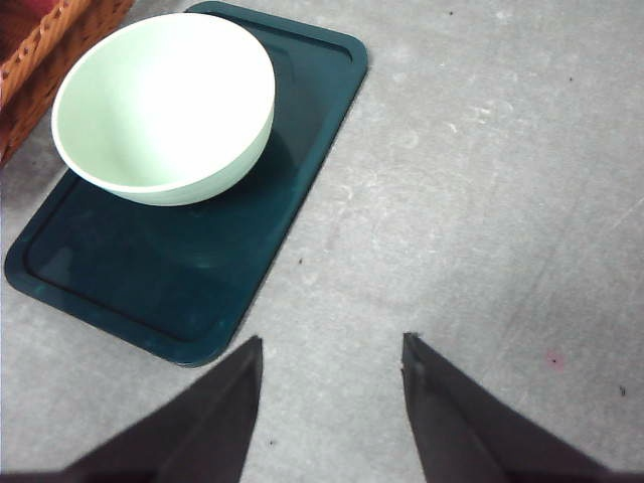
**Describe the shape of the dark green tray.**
It is a rectangle with rounded corners.

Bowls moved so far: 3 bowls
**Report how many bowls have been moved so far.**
So far, 3 bowls have been moved.

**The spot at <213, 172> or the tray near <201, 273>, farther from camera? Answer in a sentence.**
The tray near <201, 273> is farther.

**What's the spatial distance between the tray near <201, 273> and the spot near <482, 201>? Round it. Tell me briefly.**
Somewhere around 0.19 metres.

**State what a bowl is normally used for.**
Holding food.

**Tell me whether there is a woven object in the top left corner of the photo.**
Yes, there is.

